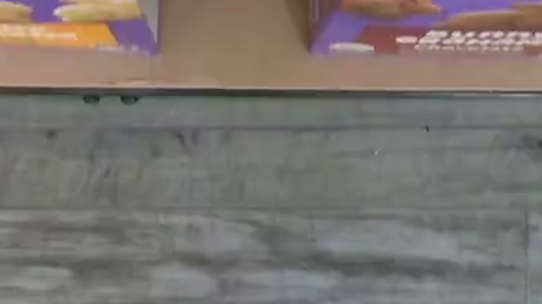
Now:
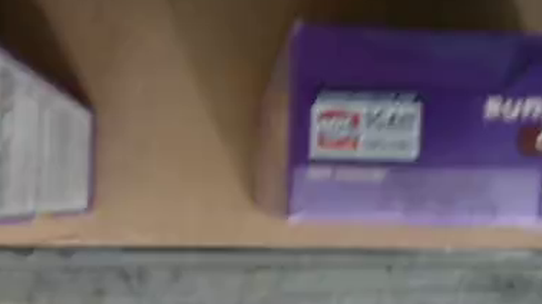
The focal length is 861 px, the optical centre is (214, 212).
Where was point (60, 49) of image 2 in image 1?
out of view
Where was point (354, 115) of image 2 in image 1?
out of view
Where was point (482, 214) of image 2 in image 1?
out of view
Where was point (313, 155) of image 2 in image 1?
out of view
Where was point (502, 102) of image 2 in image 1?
out of view
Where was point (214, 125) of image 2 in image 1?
out of view
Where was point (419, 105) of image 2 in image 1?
out of view
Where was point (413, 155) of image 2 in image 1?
out of view
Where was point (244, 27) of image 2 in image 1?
out of view
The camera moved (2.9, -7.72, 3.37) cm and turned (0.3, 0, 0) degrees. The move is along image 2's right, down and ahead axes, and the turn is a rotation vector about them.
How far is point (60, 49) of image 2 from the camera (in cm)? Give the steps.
In image 1: out of view, so can't triangulate
Depth by eye ≈ 39.9 cm
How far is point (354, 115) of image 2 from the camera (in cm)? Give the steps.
In image 1: out of view, so can't triangulate
Depth by eye ≈ 20.0 cm
